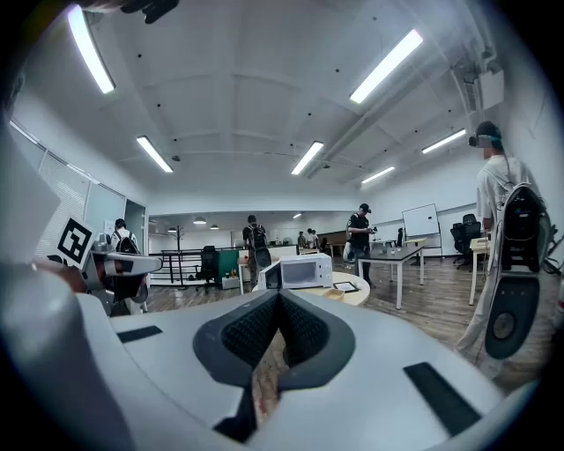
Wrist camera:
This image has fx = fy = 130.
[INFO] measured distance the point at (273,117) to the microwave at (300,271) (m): 3.05
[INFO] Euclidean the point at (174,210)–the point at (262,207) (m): 2.65
